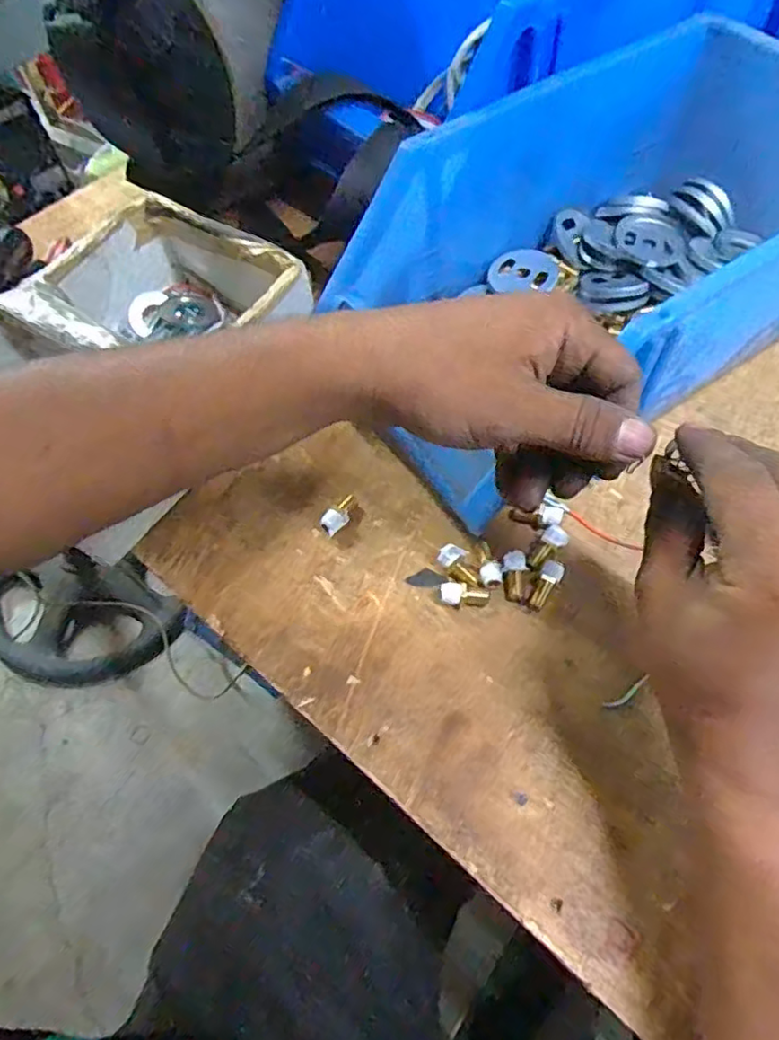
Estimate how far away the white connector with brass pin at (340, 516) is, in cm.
37.7
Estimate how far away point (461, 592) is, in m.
0.341
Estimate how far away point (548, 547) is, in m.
0.352
